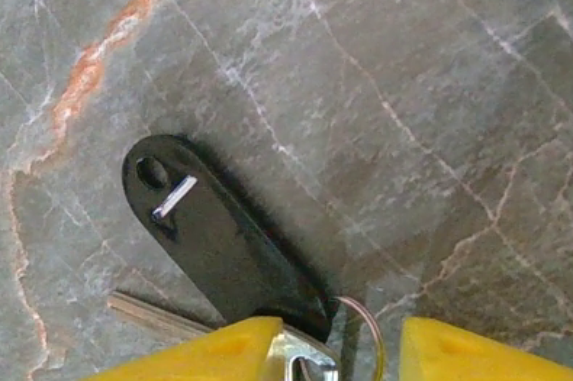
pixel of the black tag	column 221, row 229
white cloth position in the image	Can't see any white cloth.
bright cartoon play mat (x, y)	Not in this picture.
